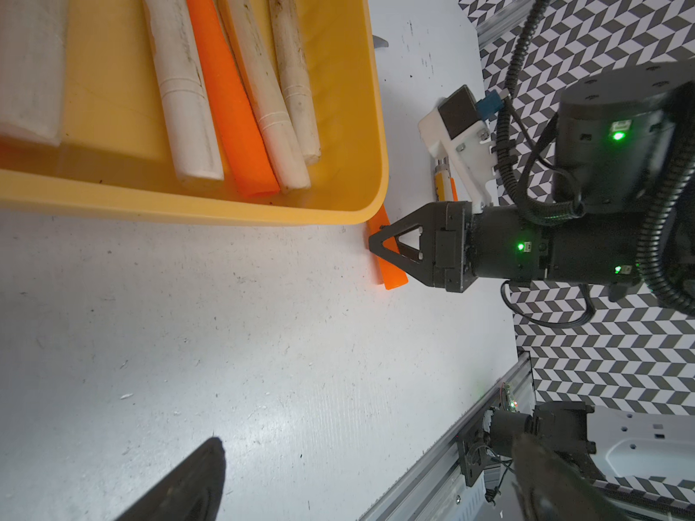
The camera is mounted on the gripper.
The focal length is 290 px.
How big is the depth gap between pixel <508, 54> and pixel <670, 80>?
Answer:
0.53 metres
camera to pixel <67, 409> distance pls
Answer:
0.13 metres
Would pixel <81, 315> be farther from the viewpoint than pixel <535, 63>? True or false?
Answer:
false
